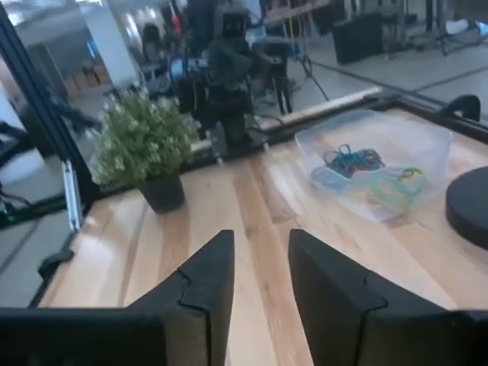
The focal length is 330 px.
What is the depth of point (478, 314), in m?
0.036
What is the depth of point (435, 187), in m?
0.458
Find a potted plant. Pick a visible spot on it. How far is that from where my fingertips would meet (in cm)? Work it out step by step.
Where the fingertips would meet: at (263, 241), depth ≈ 10.9 cm
Potted plant: at (144, 137), depth ≈ 51.4 cm
Forward = object depth − fingertip depth = 51.4 − 10.9 = 40.5 cm
Right of the fingertips ≈ -14.5 cm
Down from the fingertips ≈ -9.2 cm
Total distance = √(forward² + right² + down²) = √(40.5² + (-14.5)² + (-9.2)²) = 44.0 cm
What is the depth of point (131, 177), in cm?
53.1
